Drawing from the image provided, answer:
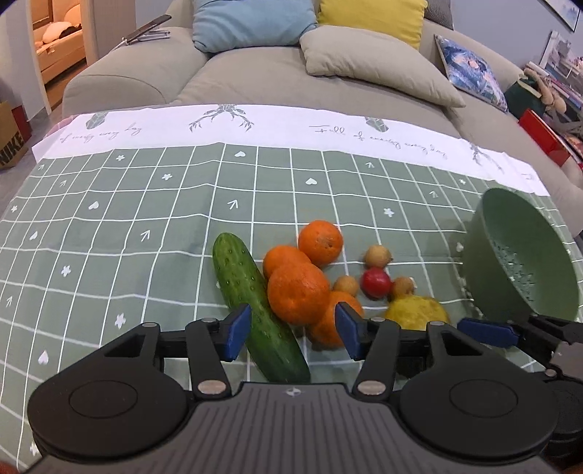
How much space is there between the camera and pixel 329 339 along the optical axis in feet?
0.657

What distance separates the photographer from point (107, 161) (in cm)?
33.1

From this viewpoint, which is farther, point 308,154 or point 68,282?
point 308,154

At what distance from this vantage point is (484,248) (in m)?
0.217

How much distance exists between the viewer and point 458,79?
0.751 metres

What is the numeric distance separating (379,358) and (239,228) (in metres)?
0.231

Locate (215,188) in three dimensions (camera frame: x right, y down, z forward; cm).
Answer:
(-9.3, -6.6, 31.5)

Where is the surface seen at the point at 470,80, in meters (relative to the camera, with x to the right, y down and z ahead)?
(0.694, -0.632, 0.743)

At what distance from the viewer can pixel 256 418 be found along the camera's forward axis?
0.050m

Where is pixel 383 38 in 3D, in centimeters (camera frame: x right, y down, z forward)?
(29.4, -66.1, 65.7)

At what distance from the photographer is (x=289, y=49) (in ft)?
2.364

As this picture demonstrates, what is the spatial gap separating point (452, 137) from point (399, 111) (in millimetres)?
139

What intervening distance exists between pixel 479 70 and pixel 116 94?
125.9cm

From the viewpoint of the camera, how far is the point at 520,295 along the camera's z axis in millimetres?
176

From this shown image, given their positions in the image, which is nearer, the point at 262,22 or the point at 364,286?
the point at 364,286

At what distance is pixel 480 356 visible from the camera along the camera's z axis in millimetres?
63

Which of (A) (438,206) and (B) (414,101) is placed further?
(B) (414,101)

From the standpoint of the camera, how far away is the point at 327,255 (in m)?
0.249

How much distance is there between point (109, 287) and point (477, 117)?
3.253 ft

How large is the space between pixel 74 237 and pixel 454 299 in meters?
0.448

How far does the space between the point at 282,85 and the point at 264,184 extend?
34.5 centimetres

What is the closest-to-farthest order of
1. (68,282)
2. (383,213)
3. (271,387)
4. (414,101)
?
(271,387), (68,282), (383,213), (414,101)

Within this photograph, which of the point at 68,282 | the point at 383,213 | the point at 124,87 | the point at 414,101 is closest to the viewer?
the point at 68,282
